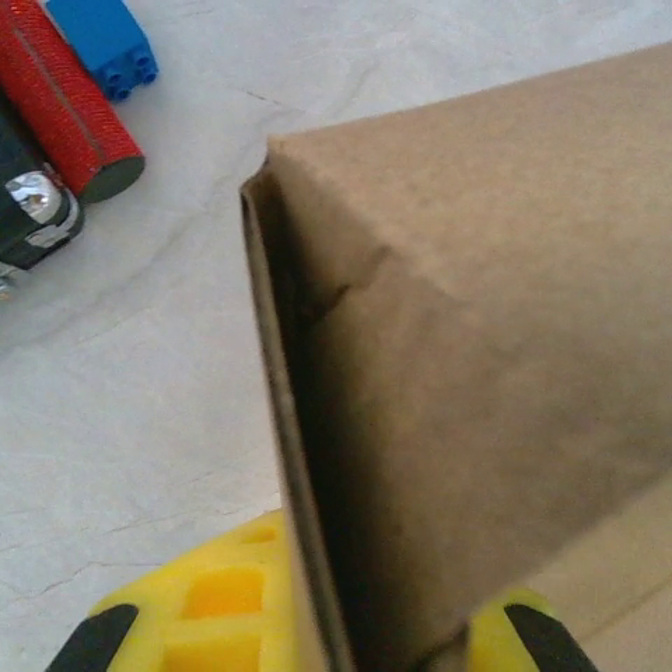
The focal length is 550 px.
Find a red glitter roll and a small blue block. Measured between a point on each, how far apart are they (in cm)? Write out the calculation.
Red glitter roll: pixel (11, 34), depth ≈ 24.3 cm
Small blue block: pixel (102, 31), depth ≈ 25.5 cm
Difference in the image plane ≈ 3.7 cm
Depth difference = 25.5 - 24.3 = 1.2 cm
Total distance = √(difference in the image plane² + depth difference²) = √(3.7² + 1.2²) = 3.9 cm
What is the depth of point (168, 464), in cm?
28.4
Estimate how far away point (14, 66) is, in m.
0.244
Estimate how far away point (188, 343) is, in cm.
28.7
